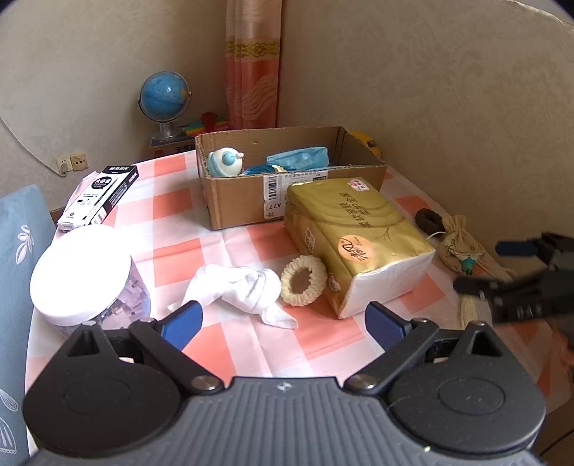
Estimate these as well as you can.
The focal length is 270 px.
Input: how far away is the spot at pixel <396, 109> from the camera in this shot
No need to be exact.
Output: 0.42 metres.
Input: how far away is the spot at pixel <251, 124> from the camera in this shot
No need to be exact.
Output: 0.85 metres.
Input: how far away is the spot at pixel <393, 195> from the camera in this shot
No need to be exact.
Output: 0.39 metres.
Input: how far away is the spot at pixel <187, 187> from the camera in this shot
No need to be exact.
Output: 0.37 metres.
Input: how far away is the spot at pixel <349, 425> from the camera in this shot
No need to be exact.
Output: 0.04 metres.
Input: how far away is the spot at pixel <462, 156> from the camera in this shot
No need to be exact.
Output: 0.32 metres.
